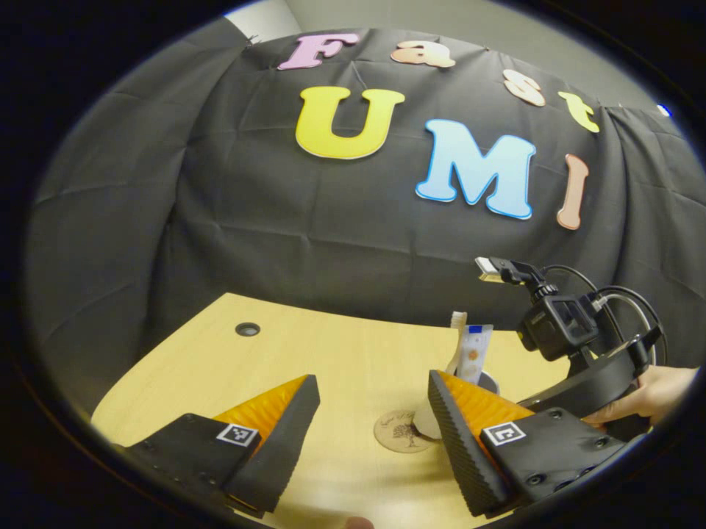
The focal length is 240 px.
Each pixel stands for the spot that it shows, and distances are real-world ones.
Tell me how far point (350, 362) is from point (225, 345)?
0.283 m

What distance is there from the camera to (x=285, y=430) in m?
0.076

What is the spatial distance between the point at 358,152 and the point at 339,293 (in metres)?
0.553

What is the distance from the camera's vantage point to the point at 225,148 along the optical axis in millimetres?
705

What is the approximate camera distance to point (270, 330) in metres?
0.538

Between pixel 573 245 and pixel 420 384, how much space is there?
36.79 inches

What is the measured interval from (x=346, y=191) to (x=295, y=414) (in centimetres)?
73.3

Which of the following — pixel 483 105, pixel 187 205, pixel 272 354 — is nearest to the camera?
pixel 272 354

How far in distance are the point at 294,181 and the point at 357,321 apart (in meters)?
0.549

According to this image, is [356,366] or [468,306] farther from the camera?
[468,306]

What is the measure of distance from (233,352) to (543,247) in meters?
1.079

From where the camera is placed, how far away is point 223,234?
79.0cm

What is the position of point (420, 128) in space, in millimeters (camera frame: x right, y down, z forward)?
(217, -537, 658)

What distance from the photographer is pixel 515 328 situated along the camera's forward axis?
797 mm

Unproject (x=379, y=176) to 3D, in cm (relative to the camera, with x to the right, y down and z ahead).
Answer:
(7.9, -32.6, 71.4)

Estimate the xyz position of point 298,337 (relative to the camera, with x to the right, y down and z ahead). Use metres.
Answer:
(-0.133, 0.198, 0.531)

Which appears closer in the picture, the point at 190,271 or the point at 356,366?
the point at 356,366

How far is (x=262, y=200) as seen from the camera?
0.754 metres

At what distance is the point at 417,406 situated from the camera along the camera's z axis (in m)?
0.341

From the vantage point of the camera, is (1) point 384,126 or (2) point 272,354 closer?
(2) point 272,354

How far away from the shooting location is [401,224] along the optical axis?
0.748 m

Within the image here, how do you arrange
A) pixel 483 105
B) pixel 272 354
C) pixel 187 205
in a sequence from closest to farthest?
1. pixel 272 354
2. pixel 483 105
3. pixel 187 205

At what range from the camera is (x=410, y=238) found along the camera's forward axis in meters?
0.756
